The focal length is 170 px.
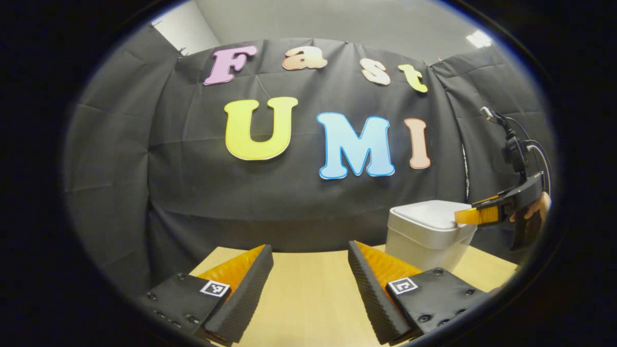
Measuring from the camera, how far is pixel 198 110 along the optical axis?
649 mm

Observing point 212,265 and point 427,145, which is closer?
point 212,265

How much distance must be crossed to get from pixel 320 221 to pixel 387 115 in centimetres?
69.0

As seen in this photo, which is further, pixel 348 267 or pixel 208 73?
pixel 208 73

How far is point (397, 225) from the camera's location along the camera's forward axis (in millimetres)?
361

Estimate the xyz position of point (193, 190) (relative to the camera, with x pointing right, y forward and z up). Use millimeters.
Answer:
(-554, 652, -93)

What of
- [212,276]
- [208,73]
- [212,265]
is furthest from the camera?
[208,73]

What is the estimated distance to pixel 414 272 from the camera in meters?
0.074

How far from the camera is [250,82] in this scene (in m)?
0.680

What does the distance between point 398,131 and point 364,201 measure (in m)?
0.448

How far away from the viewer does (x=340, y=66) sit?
73.2 cm

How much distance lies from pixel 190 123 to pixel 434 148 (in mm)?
1367

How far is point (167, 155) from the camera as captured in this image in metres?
0.625

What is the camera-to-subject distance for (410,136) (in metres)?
0.761

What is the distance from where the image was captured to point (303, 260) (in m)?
0.611

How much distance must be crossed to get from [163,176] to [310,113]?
2.784ft

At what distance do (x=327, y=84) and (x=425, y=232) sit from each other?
2.675ft

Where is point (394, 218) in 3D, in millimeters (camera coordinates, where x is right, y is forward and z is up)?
(227, 381, -135)

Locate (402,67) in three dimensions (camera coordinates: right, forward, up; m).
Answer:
(0.647, 0.760, 0.817)

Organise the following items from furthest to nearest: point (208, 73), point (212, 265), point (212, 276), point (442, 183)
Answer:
point (442, 183)
point (208, 73)
point (212, 265)
point (212, 276)

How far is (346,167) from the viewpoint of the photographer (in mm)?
716

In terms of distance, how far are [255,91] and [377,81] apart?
677 millimetres

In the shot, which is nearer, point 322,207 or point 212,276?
point 212,276
